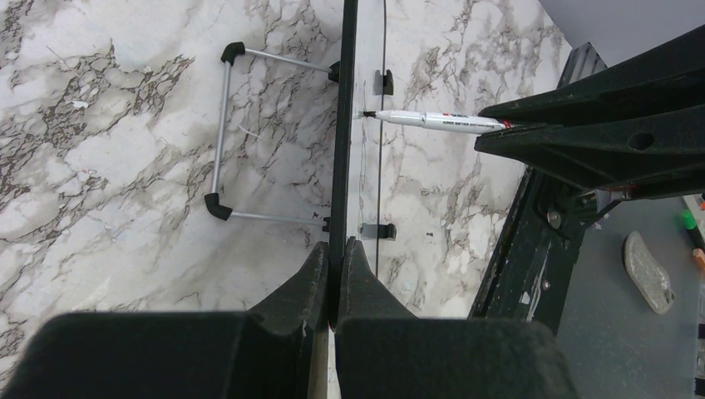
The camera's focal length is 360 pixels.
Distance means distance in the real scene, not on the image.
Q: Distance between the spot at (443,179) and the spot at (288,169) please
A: 8 in
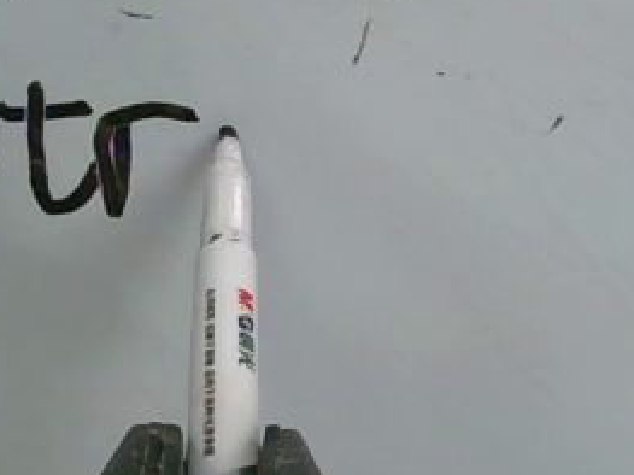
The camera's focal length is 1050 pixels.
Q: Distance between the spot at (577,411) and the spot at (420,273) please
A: 2 in
